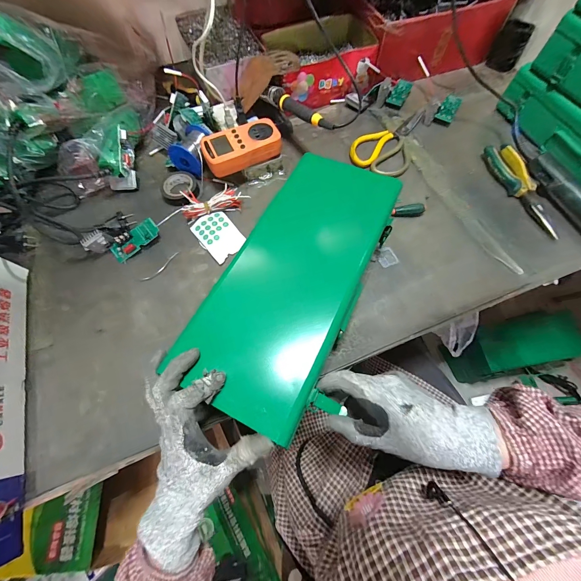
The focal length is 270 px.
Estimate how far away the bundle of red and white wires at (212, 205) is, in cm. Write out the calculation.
Opposite edges: (184, 205), (248, 198)
Physical span ≈ 11.0 cm
Apparent span = √((248 − 184)² + (205 − 198)²) = 64 px
Depth = focal length × physical span ÷ apparent span = 270 × 11.0 ÷ 64 = 46.4 cm
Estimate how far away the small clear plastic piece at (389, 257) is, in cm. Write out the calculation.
Opposite edges: (381, 247), (394, 265)
Physical span ≈ 3.4 cm
Apparent span = √((394 − 381)² + (265 − 247)²) = 22 px
Depth = focal length × physical span ÷ apparent span = 270 × 3.4 ÷ 22 = 41.7 cm
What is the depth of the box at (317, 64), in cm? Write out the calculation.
Opposite edges: (283, 77), (378, 43)
Physical span ≈ 21.0 cm
Apparent span = √((378 − 283)² + (77 − 43)²) = 101 px
Depth = focal length × physical span ÷ apparent span = 270 × 21.0 ÷ 101 = 56.1 cm
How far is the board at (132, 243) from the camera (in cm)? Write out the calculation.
Opposite edges: (115, 257), (156, 224)
Physical span ≈ 8.5 cm
Apparent span = √((156 − 115)² + (257 − 224)²) = 53 px
Depth = focal length × physical span ÷ apparent span = 270 × 8.5 ÷ 53 = 43.3 cm
